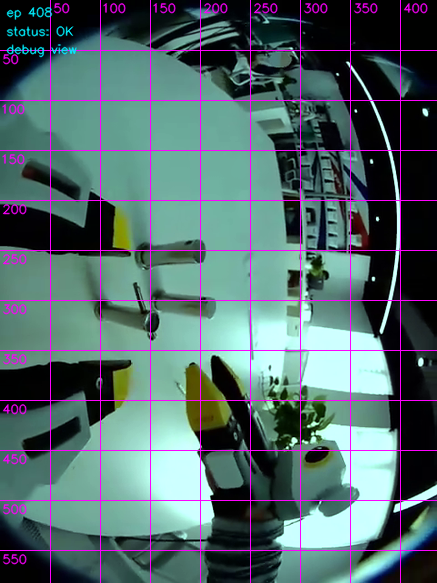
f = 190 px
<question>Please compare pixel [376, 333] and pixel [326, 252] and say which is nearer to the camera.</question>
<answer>Pixel [376, 333].</answer>
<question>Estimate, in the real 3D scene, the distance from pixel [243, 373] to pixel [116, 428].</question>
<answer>1.3 feet.</answer>
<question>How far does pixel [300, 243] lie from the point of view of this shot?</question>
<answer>8.3 feet.</answer>
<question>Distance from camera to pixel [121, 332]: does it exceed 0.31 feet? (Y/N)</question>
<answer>Y.</answer>
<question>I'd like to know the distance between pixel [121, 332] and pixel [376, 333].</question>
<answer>16.8 feet.</answer>
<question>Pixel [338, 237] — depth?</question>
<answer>13.6 feet.</answer>
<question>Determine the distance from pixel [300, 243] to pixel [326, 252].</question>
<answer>8.8 feet.</answer>
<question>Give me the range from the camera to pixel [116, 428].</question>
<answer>0.5 feet.</answer>
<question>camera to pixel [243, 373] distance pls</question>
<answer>1.6 feet.</answer>
